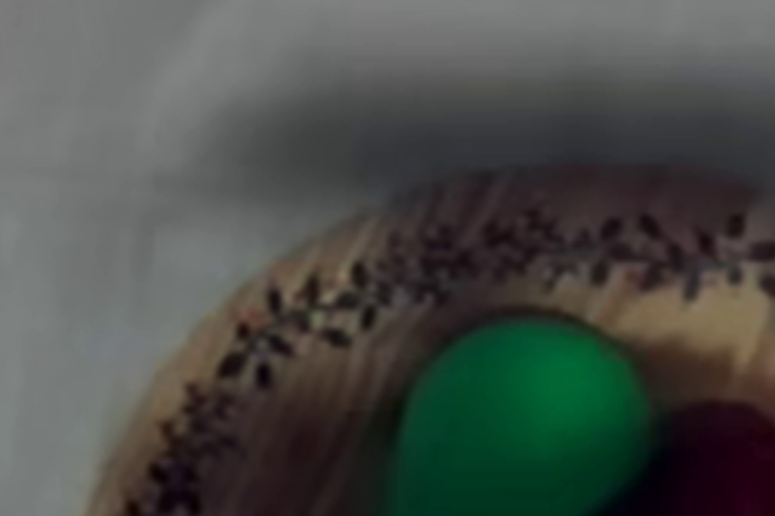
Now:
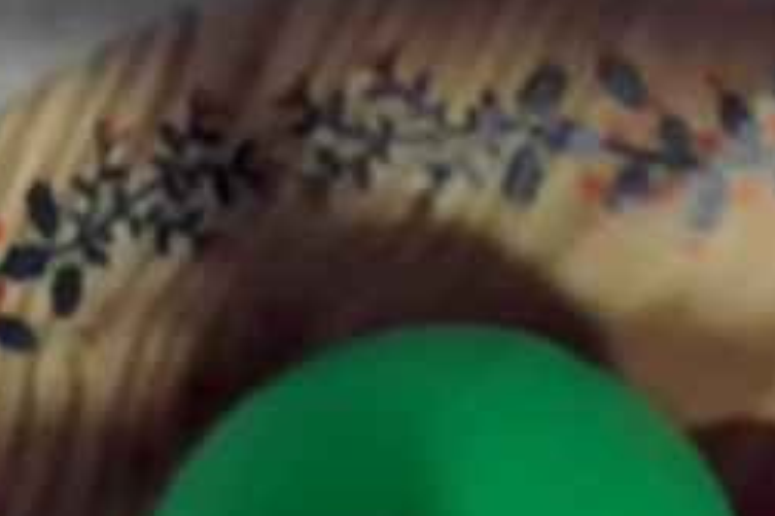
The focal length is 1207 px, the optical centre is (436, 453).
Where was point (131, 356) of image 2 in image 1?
[398, 354]
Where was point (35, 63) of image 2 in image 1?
[355, 201]
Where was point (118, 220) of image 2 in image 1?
[398, 284]
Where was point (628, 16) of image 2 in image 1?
[653, 193]
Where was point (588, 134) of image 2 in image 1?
[632, 252]
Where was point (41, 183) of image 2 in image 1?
[359, 263]
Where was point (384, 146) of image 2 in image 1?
[532, 255]
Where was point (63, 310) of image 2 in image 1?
[365, 327]
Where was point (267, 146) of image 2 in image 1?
[475, 252]
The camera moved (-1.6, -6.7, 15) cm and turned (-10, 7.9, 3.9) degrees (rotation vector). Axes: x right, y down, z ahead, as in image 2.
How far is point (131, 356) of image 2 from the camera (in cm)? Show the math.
In image 1: (398, 354)
Lens distortion: too large to triangulate
Depth ≈ 16.2 cm
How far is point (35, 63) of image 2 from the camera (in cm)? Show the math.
In image 1: (355, 201)
Lens distortion: too large to triangulate
Depth ≈ 16.0 cm
